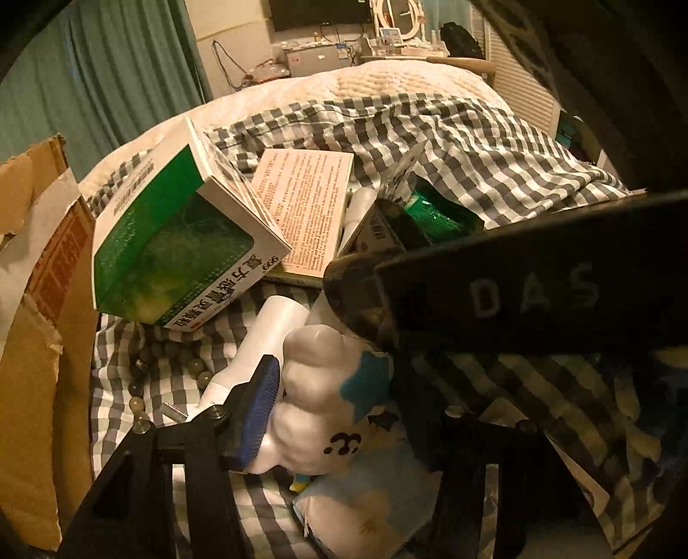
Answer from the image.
| the spot at pixel (x=536, y=376) depth (from camera) (metres) | 0.092 |
| camera proximity the spot at pixel (x=443, y=184) vs the spot at pixel (x=274, y=392) | spot at pixel (x=274, y=392) |
| deeper object, the spot at pixel (x=477, y=169) vs the spot at pixel (x=388, y=123) | spot at pixel (x=388, y=123) |
| the spot at pixel (x=222, y=136) distance from viewpoint (metres) | 0.204 |
| depth reading for the spot at pixel (x=229, y=327) (metres) | 0.155 |
| est. distance the spot at pixel (x=477, y=169) to the spot at pixel (x=229, y=327) (metres) | 0.209 |
| point-to-point distance the spot at pixel (x=274, y=392)–the spot at pixel (x=388, y=123) (metres) | 0.224 |
